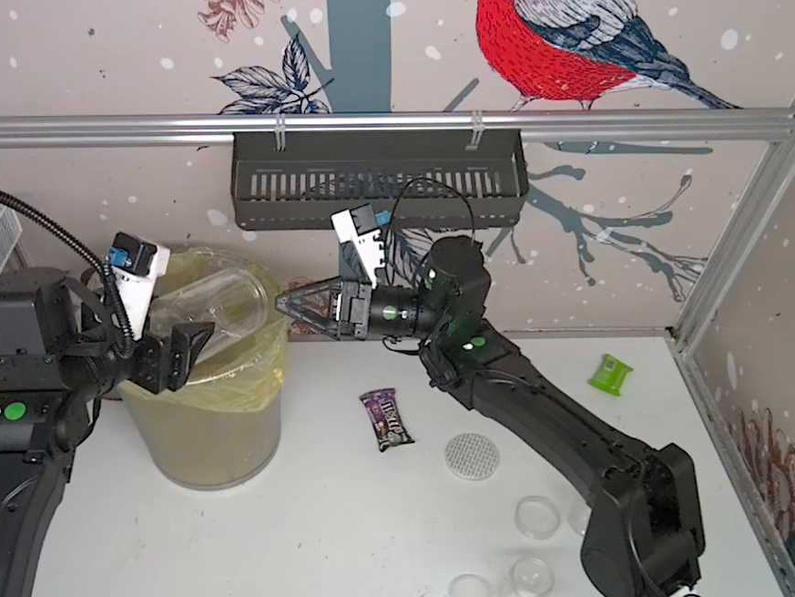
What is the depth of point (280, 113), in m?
0.972
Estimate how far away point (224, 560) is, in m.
0.961
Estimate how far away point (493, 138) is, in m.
0.932
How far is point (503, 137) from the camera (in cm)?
92.7
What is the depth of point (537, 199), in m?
1.072
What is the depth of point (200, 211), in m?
1.088
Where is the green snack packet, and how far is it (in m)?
(609, 375), 1.158 m
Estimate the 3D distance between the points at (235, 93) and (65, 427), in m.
0.629
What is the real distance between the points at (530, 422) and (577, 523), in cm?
41.7
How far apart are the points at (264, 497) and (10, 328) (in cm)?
57.7
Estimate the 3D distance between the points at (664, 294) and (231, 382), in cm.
85.1
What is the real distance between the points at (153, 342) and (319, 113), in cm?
51.8
